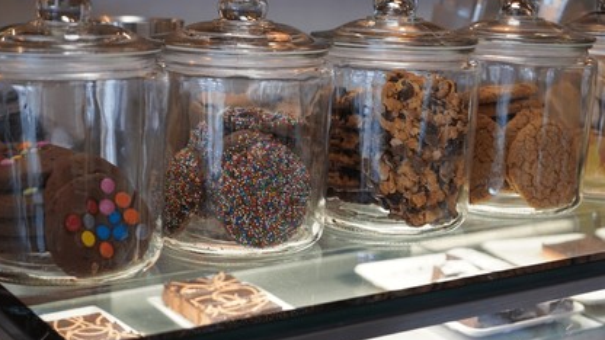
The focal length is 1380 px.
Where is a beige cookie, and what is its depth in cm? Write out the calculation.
Pixel: (486, 162)
Opposite edges: (485, 201), (489, 118)
Size in the image = √((489 - 485)² + (201 - 118)²) = 83 px
Real size ≈ 9.1 cm
Depth = focal length × real size / size in the image = 1380 × 9.1 / 83 = 151.3 cm
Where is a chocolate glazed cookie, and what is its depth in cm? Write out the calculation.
Pixel: (95, 221)
Opposite edges: (83, 156), (108, 272)
Size in the image = √((108 - 83)² + (272 - 156)²) = 119 px
Real size ≈ 10.5 cm
Depth = focal length × real size / size in the image = 1380 × 10.5 / 119 = 121.8 cm
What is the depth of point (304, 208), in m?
1.357
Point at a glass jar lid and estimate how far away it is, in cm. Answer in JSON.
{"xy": [61, 31], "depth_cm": 121.2}
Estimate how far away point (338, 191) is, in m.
1.455
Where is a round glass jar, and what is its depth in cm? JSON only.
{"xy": [61, 148], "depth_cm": 122.6}
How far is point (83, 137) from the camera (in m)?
1.251
